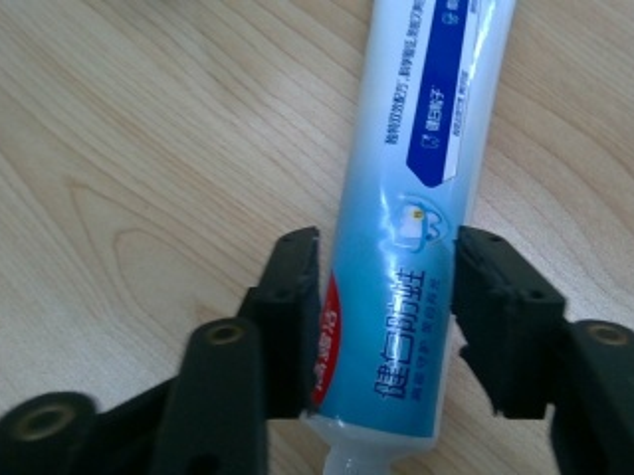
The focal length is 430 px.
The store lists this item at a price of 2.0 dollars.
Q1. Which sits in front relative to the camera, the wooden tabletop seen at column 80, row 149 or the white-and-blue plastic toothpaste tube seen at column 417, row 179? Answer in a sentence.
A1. Pretty sure it's the white-and-blue plastic toothpaste tube.

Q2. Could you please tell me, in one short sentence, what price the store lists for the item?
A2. The store lists it at 2.0 dollars.

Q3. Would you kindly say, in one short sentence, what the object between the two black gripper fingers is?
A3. It is a toothpaste tube.

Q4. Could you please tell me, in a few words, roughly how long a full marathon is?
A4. About 42.2 kilometres

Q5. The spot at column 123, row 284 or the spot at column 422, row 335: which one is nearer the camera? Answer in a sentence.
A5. That would be the spot at column 422, row 335.

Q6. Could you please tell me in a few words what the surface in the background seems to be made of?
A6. Light wood or wood-look laminate

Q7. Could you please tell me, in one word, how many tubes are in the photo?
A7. One

